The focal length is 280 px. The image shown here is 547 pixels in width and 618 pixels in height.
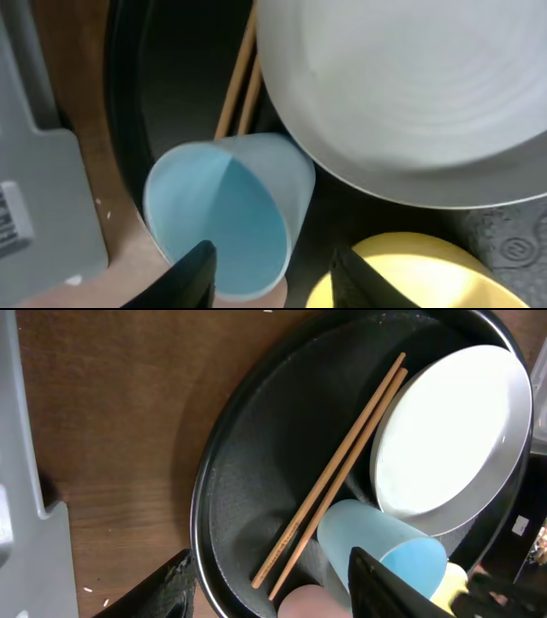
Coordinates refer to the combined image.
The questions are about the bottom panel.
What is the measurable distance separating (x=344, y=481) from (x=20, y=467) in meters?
0.224

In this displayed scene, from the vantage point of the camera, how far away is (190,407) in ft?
0.640

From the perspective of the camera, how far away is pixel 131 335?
0.170 metres

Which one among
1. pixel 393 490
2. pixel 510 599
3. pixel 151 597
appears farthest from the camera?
pixel 393 490

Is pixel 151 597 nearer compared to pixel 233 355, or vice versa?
pixel 151 597

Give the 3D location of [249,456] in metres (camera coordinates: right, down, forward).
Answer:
(-0.019, -0.006, 0.216)

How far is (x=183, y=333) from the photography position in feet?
0.586

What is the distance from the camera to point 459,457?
0.293 meters

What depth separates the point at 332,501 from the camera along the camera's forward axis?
25.8 cm

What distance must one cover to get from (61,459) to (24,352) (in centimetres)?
6.4

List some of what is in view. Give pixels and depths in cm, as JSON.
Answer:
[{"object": "chopsticks", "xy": [346, 467], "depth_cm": 24.4}, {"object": "grey-green plate", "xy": [444, 438], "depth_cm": 27.7}]

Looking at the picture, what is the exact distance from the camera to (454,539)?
13.40 inches

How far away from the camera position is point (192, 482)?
21.3 centimetres

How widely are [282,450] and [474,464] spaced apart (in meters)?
0.230

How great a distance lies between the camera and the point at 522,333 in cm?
27.2

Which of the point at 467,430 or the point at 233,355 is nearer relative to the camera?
the point at 233,355

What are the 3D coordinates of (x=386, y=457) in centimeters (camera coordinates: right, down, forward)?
(10.6, -0.7, 26.0)

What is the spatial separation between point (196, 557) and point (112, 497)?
74mm
